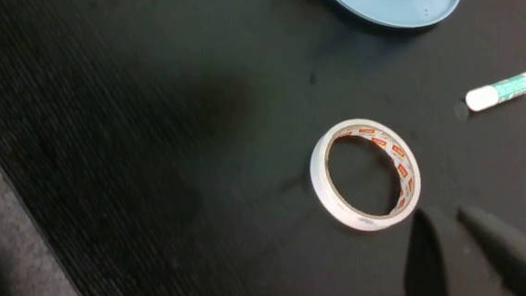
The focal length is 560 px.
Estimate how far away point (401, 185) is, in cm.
48.3
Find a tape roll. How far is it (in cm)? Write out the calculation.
Location: (369, 129)
Opposite edges: (339, 123), (390, 225)
Apparent size = √((390 − 339)² + (225 − 123)²) = 114 px
True size ≈ 9.0 cm
Distance from the camera = focal length × true size / apparent size = 560 × 9.0 / 114 = 44.2 cm
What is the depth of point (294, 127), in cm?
47.9
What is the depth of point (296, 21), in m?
0.527
